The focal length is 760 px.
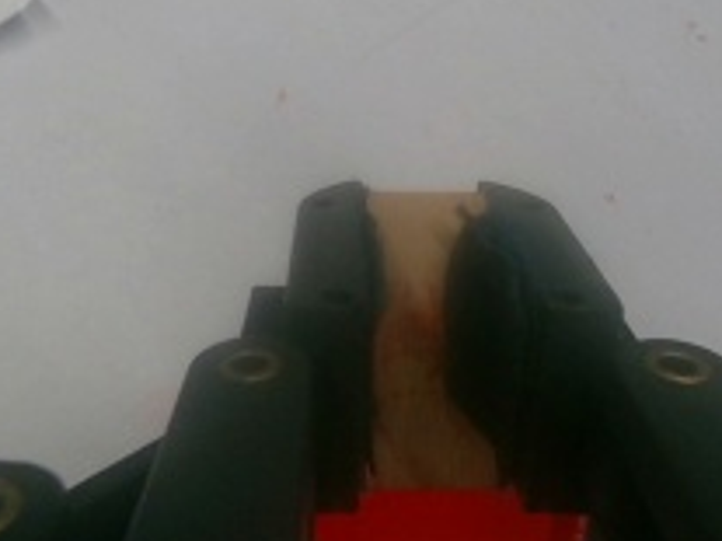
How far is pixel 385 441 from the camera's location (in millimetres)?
94

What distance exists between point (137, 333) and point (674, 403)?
0.481ft

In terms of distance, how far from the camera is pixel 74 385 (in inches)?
7.17

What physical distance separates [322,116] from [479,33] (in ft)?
0.207

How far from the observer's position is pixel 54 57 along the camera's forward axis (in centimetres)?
22.2

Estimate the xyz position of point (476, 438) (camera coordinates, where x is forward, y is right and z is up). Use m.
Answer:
(0.094, 0.014, -0.020)

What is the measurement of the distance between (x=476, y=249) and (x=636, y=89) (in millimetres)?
174

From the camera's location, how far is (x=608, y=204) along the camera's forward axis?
0.221m

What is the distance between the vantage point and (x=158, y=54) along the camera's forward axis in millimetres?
226

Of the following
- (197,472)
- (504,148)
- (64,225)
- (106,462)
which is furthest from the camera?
(504,148)

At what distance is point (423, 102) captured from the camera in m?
0.230

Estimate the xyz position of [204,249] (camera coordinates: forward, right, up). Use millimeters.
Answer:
(201, -41, 6)

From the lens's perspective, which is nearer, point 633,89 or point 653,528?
point 653,528

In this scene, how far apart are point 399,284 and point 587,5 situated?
0.194 metres

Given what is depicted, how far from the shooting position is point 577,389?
7.9cm

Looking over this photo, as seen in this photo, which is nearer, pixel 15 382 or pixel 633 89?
pixel 15 382

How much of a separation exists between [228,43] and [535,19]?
102 millimetres

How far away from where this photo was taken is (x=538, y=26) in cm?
24.9

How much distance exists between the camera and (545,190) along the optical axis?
221 millimetres

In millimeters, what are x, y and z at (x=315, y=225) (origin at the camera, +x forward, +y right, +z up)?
(98, -6, 6)

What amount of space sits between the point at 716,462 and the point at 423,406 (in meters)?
0.040

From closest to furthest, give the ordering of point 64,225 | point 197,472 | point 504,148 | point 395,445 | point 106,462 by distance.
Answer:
1. point 197,472
2. point 395,445
3. point 106,462
4. point 64,225
5. point 504,148

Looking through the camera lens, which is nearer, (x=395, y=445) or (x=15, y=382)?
(x=395, y=445)
